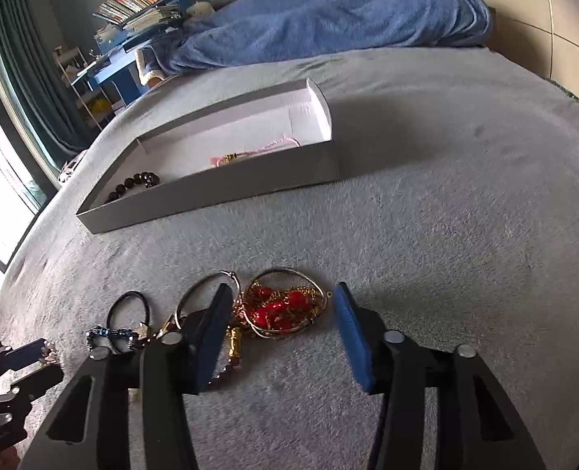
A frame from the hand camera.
Prompt: As seen in the photo, which lies farther from the camera: the spot at pixel (x=448, y=318) or the spot at pixel (x=344, y=101)? Reply in plain English.
Response: The more distant is the spot at pixel (x=344, y=101).

Prompt: how far behind the spot at pixel (x=427, y=81), depth-wise, is the spot at pixel (x=353, y=26)? Reply in plain English.
Response: About 263mm.

Prompt: The spot at pixel (x=266, y=39) vs the spot at pixel (x=418, y=37): is the first one nearer the camera? Yes or no?
Response: no

Prompt: So how far away from us is the spot at pixel (x=328, y=420) in this picture? Reply in plain English.
Response: It's roughly 91mm from the lens.

Prompt: how far apart the spot at pixel (x=353, y=26) and the spot at pixel (x=344, y=101)
Reply in plain English.
Response: Somewhere around 574mm.

